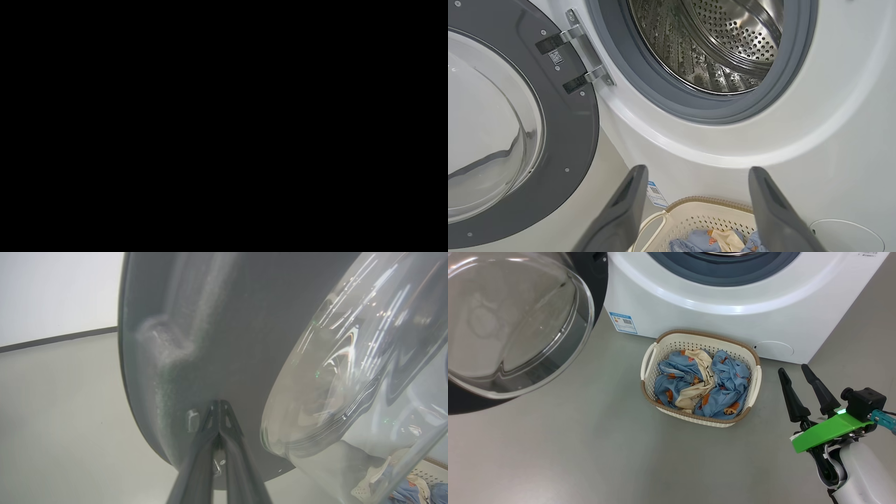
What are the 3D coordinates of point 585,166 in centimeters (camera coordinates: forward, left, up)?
(51.3, 17.0, -8.0)

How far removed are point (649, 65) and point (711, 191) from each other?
272 millimetres

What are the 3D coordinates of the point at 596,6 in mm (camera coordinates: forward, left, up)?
(398, 113, 180)

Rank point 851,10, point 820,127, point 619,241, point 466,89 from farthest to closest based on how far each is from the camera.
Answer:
point 466,89
point 820,127
point 851,10
point 619,241

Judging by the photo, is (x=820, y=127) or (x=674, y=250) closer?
(x=820, y=127)

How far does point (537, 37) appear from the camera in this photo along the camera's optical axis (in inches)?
16.28

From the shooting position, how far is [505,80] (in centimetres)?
40.8

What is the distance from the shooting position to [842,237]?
372 millimetres

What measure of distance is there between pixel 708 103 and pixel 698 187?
0.191 metres

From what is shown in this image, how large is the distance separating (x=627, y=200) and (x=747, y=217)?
1.353 ft

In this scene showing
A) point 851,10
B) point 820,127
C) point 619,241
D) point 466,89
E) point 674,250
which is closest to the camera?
point 619,241

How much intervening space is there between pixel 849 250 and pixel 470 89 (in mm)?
647

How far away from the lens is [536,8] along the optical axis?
0.407 metres

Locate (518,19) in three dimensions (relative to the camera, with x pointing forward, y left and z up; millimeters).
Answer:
(395, 230, 159)

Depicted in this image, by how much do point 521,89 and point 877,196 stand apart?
1.736ft

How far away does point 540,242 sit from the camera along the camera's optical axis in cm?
77.5

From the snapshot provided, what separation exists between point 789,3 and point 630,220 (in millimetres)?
252

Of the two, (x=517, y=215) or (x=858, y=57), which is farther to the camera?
(x=517, y=215)

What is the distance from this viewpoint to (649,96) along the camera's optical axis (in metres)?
0.458

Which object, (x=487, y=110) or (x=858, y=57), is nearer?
(x=858, y=57)

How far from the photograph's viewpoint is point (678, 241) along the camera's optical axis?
508mm

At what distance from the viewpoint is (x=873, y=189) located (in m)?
0.292

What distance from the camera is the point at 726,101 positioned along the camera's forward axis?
0.393 m
